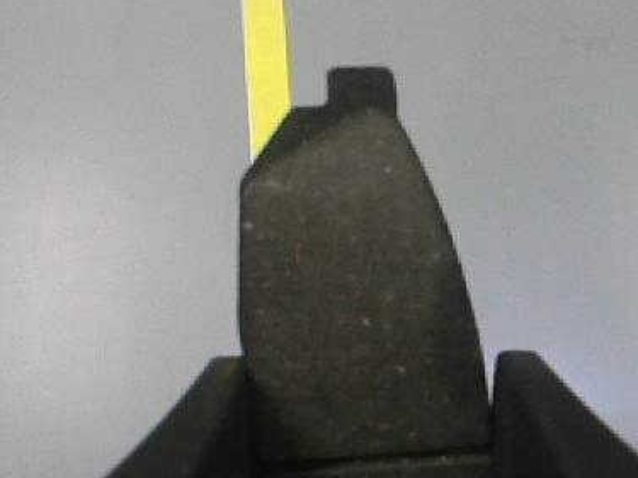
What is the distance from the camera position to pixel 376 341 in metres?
0.12

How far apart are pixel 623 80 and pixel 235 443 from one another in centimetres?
112.2

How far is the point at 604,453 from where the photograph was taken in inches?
3.41

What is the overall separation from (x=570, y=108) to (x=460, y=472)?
1.06m

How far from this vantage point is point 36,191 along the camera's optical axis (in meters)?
1.06

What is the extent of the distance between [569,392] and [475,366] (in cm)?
1.5

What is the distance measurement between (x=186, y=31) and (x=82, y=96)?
0.515 ft

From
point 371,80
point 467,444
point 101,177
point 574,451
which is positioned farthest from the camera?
point 101,177

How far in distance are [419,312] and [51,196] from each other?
1.01 metres

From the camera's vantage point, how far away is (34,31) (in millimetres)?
1100

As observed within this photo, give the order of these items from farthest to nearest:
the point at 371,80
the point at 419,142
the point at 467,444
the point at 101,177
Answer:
the point at 101,177 → the point at 419,142 → the point at 371,80 → the point at 467,444

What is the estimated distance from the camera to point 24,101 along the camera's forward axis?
3.551 ft

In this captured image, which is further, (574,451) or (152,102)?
(152,102)

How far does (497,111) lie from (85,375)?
0.62 metres

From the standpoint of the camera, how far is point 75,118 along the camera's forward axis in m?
1.08

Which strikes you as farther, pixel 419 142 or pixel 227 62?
pixel 227 62

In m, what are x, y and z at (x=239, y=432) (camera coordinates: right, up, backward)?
(-0.010, -0.024, -0.108)

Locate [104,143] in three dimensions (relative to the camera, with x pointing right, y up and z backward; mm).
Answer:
(-269, 121, -1076)

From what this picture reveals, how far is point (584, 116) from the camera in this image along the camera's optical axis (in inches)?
43.47

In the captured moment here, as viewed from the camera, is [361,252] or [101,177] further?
[101,177]

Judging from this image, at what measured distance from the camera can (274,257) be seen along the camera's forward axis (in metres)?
0.12

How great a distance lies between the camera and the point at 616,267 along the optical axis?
3.497 feet

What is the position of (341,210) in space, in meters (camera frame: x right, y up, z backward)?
(0.003, 0.004, -0.124)
